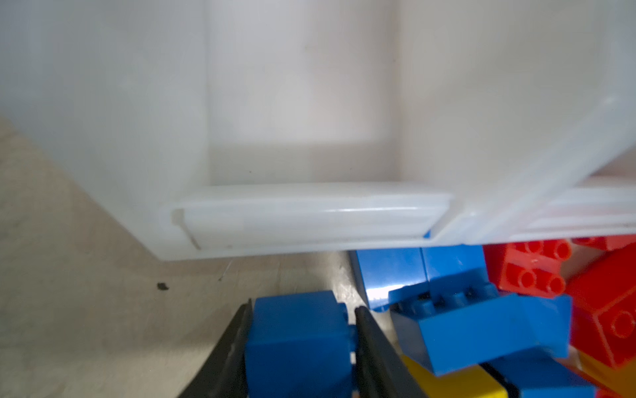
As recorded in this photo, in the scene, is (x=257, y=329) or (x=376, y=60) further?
(x=376, y=60)

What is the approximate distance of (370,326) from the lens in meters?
0.078

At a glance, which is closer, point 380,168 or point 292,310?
point 292,310

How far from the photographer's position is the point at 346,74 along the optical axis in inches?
4.41

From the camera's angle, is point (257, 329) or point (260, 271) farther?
point (260, 271)

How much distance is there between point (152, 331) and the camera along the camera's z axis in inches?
4.40

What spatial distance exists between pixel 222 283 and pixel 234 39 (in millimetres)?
113

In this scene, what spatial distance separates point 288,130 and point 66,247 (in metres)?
0.120

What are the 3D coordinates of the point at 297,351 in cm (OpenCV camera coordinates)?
(-0.4, 4.9, 7.5)

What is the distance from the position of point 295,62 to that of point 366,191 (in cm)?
7.2

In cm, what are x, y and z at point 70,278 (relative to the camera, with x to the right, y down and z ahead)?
(-11.5, 3.9, 10.8)

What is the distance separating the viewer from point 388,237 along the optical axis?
0.293ft

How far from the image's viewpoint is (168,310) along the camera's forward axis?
0.112 meters

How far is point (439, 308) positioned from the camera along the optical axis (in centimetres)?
10.2

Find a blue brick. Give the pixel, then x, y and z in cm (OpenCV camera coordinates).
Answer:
[295,344], at (-0.4, 4.7, 7.5)

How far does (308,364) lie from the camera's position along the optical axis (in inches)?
2.94

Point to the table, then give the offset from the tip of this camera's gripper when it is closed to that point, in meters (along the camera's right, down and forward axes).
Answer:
[86, 310], offset (-0.107, 0.003, 0.015)

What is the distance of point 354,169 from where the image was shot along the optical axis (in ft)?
0.377
